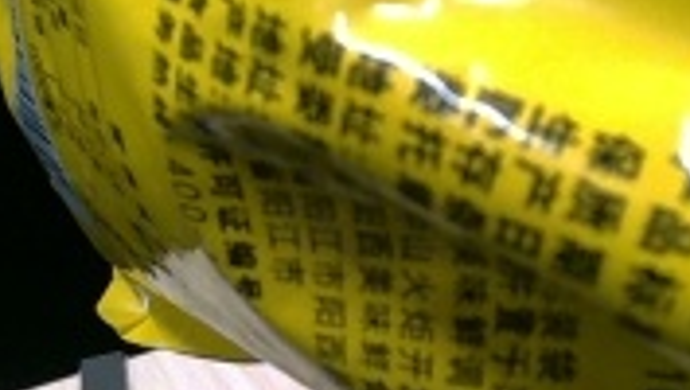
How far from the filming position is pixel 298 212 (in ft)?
0.195

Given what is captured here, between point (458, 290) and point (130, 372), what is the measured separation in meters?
0.370

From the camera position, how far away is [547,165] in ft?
0.156

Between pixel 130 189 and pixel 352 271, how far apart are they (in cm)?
2.0

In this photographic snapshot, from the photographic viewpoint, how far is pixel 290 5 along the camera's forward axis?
0.053 meters

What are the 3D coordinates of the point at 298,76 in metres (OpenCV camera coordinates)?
(-0.003, -0.007, 0.053)

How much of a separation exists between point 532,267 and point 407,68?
1.4 centimetres

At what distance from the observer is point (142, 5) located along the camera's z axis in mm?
59

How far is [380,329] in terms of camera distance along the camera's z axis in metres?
0.061

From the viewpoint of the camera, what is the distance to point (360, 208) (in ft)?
0.187

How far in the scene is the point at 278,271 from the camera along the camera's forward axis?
0.062 metres

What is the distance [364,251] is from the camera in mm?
59

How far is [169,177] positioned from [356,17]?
0.020 metres

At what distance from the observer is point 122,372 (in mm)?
402

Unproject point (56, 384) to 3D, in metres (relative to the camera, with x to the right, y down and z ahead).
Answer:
(-0.137, 0.090, 0.400)

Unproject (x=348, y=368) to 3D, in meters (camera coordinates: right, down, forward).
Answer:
(0.000, 0.013, 0.063)
